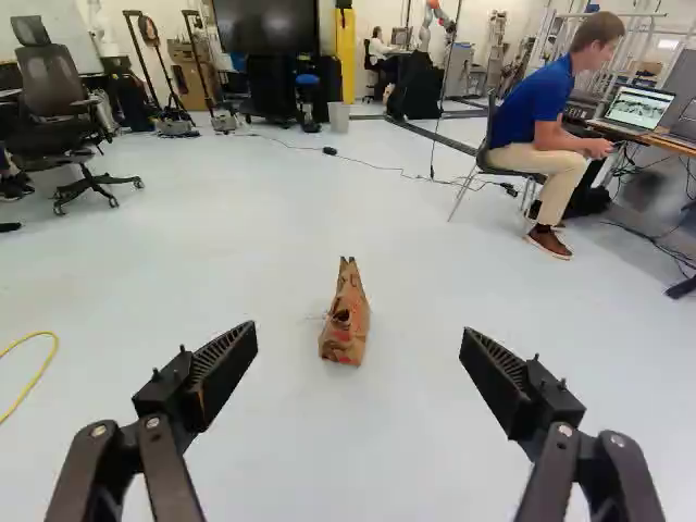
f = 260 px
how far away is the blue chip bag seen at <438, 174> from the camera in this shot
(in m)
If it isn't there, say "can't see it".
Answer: can't see it
The chair seen at <516, 172> is how far from the camera (m)? If it isn't there, say "can't see it".
Answer: 1.69 m
